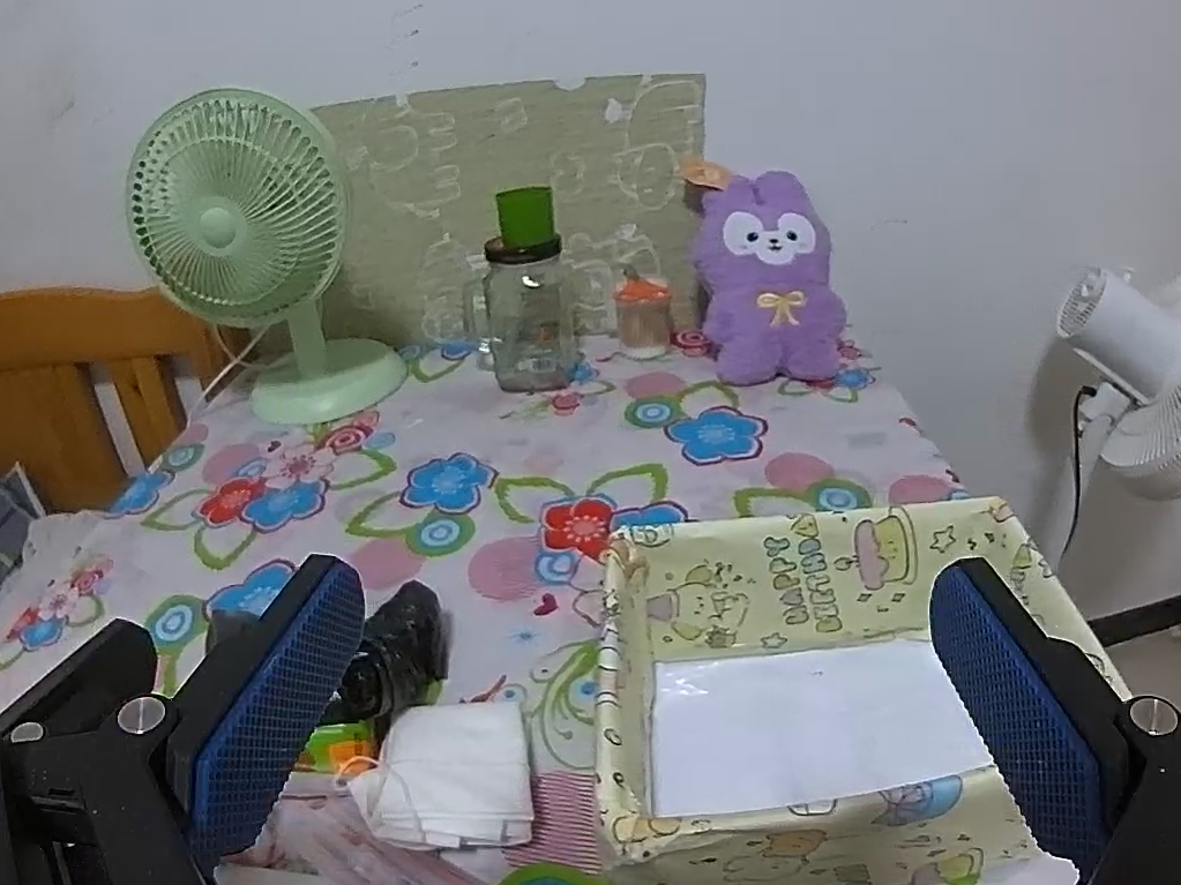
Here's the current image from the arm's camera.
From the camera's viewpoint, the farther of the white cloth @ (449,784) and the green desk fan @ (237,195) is the green desk fan.
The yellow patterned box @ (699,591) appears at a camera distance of 32.5 cm.
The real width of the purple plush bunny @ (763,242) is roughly 11.8 cm.
